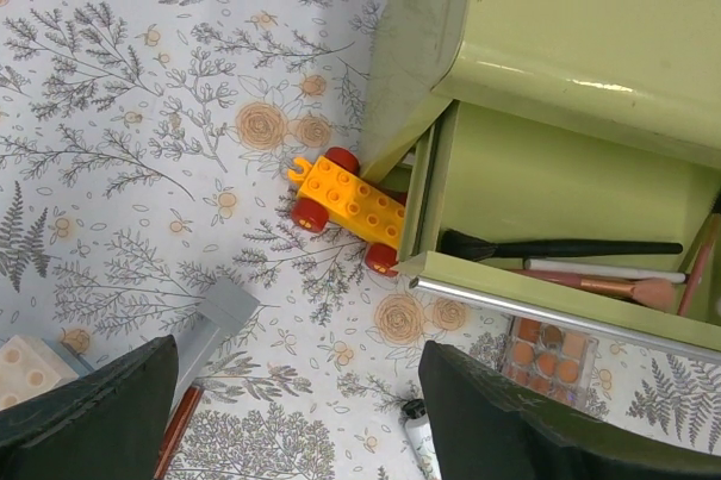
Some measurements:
Keeping the orange toy car at column 337, row 199 where it is, which way must the black-handled makeup brush at column 460, row 244 be moved to reach it, right or left? Answer: Left.
Hey, if I nudge the gripper 22 centimeters forward, are the fingertips going to end up past the black-handled makeup brush at column 460, row 244? True or false? Answer: True.
Does a forward translation of 50 centimeters leave the gripper's fingertips short of the point level with the orange toy car at column 337, row 199? True or false? Answer: False.
